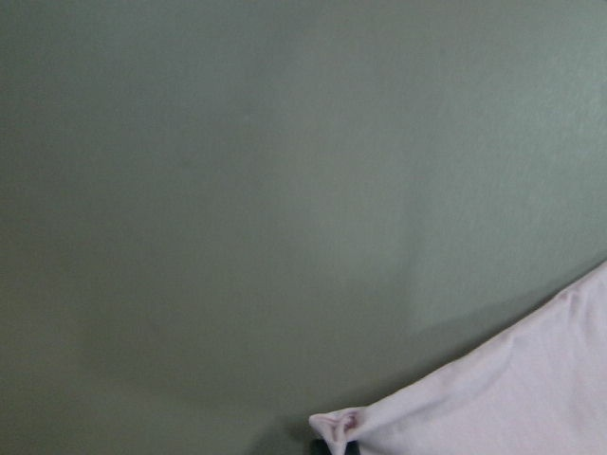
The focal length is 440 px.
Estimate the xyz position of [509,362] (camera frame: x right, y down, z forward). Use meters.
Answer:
(0.082, 0.053, 0.177)

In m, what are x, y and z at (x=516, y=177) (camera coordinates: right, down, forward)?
(0.090, -0.022, 0.187)

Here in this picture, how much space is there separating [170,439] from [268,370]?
0.046 meters

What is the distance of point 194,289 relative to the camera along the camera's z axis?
178mm

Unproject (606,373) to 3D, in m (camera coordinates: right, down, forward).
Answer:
(0.122, 0.058, 0.177)

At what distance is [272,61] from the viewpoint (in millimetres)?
191

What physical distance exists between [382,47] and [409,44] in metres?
0.012

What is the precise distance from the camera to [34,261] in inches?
7.01

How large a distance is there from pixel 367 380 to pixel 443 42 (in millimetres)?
148

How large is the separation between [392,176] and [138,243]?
0.108 meters

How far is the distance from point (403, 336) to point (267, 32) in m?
0.142

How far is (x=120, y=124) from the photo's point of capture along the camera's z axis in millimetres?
186

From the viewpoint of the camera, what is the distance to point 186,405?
172 millimetres

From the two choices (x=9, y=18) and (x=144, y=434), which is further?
(x=9, y=18)

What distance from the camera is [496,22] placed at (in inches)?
7.71

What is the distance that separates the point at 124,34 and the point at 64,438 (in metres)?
0.168

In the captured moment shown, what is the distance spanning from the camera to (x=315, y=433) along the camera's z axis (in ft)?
0.564

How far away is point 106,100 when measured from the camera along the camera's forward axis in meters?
0.188

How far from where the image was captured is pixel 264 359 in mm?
175
